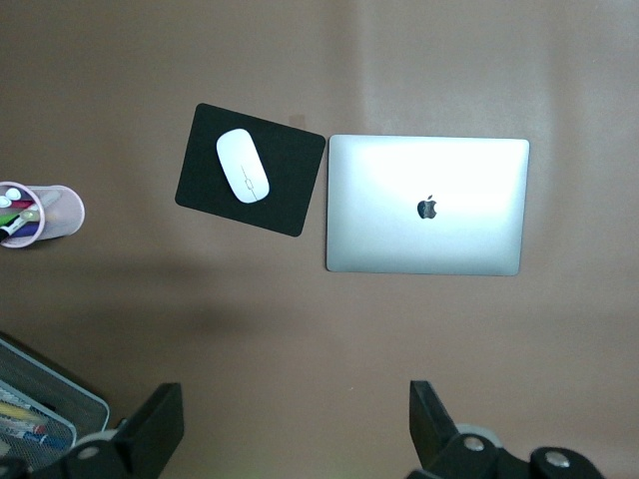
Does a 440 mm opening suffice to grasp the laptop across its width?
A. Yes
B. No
A

